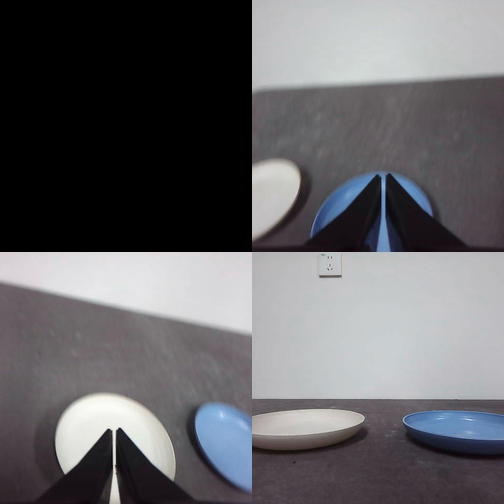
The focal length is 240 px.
Left or right of the gripper: the white plate seen at x=94, y=425? Format: JSON
=> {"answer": "left"}
